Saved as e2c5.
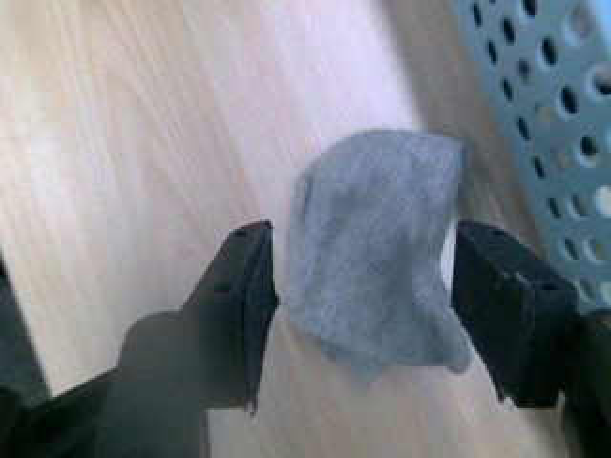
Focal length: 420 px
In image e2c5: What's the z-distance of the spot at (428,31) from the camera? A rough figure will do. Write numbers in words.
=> Seventeen centimetres.
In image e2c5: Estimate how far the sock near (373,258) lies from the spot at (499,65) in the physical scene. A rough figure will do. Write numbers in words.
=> Eight centimetres.
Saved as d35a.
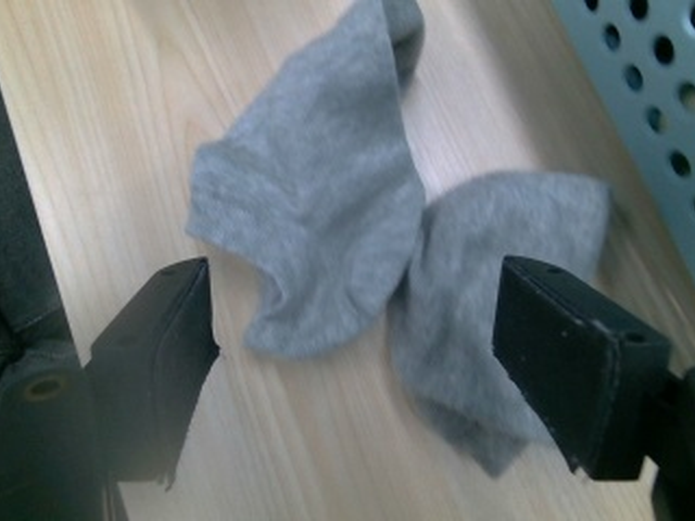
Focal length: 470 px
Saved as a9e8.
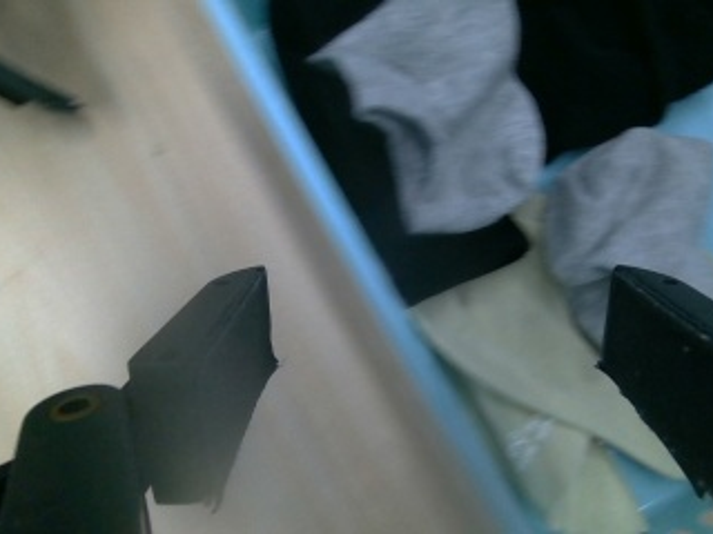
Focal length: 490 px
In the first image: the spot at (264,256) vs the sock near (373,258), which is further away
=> The sock near (373,258).
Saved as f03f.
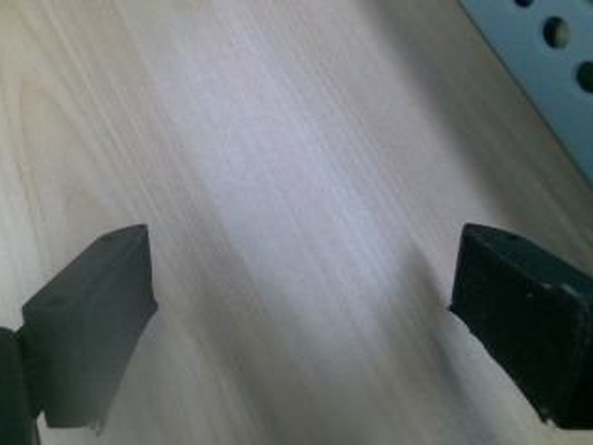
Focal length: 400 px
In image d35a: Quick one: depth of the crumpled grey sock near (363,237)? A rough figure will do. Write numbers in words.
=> Fifteen centimetres.
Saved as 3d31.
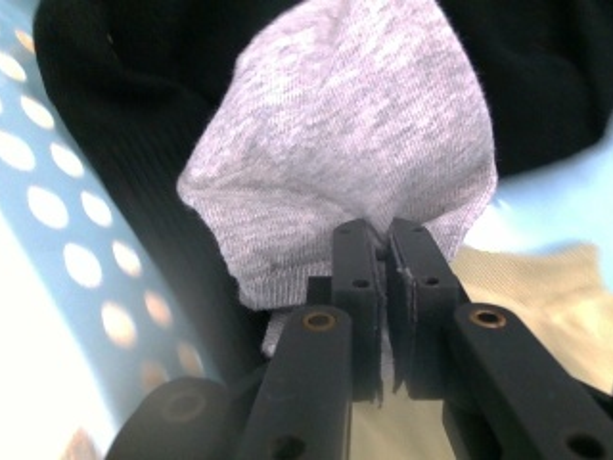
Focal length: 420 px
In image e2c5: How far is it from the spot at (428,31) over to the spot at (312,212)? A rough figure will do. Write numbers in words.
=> Ten centimetres.
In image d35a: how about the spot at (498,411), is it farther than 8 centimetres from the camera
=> Yep.
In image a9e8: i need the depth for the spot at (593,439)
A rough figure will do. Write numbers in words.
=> Eighteen centimetres.
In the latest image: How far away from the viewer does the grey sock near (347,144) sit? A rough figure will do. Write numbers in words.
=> Nine centimetres.
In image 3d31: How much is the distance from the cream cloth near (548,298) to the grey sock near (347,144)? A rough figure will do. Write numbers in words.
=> Ten centimetres.
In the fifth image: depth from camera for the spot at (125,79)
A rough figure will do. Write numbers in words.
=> Twelve centimetres.
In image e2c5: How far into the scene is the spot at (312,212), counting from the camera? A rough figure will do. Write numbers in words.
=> Fourteen centimetres.
